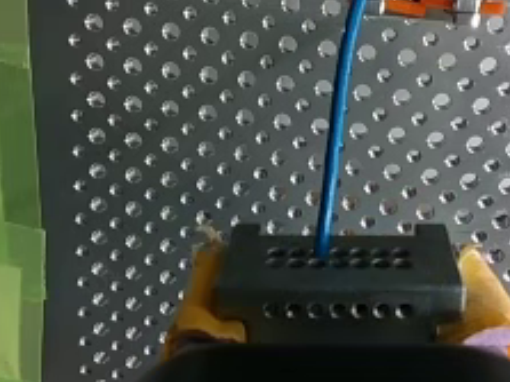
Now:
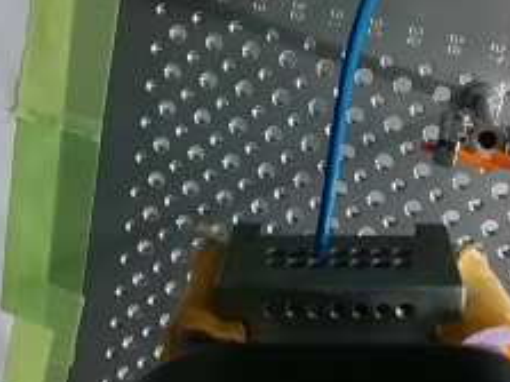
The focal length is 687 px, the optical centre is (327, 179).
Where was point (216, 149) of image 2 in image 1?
[152, 60]
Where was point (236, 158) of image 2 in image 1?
[175, 66]
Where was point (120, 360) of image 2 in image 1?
[92, 287]
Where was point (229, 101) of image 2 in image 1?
[158, 6]
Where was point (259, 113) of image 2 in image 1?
[191, 14]
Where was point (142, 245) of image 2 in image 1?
[94, 170]
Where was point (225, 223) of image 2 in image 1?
[177, 136]
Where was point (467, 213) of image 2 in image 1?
[418, 91]
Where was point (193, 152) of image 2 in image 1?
[129, 65]
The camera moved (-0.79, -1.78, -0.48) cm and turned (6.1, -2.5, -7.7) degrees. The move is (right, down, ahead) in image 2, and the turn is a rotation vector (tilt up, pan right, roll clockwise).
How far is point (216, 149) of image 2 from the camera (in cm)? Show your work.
In image 1: (152, 60)
Lens distortion: small
With the camera's turn undone = (152, 60) rotated by (-6.1, 2.5, 7.7) degrees = (198, 115)
Parallax in y = 115 - 149 = -34 px
Pixels from centre = 115 - 179 = -64 px
Depth = (focal length * move down - pixels from centre * move ahead) / parallax = (687 * (-1.78) - (-64) * (-0.48)) / (-34) = (-1222.86 - 30.72) / (-34) = -1253.58 / (-34) = 36.9 cm
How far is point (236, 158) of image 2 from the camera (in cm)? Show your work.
In image 1: (175, 66)
Lens distortion: small
With the camera's turn undone = (175, 66) rotated by (-6.1, 2.5, 7.7) degrees = (219, 124)
Parallax in y = 124 - 158 = -34 px
Pixels from centre = 124 - 179 = -55 px
Depth = (focal length * move down - pixels from centre * move ahead) / parallax = (687 * (-1.78) - (-55) * (-0.48)) / (-34) = (-1222.86 - 26.4) / (-34) = -1249.26 / (-34) = 36.7 cm
